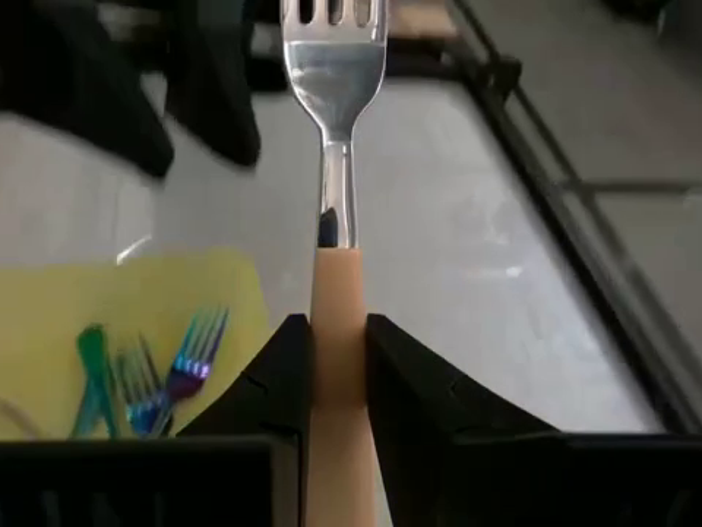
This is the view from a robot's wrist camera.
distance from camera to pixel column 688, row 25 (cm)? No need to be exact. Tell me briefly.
Looks like 294 cm.
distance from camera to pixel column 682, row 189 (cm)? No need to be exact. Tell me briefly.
Looks like 210 cm.
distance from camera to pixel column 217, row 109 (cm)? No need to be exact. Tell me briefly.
Looks like 15 cm.
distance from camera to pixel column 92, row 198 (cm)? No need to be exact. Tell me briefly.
Looks like 37 cm.
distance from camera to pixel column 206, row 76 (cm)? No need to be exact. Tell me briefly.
Looks like 15 cm.
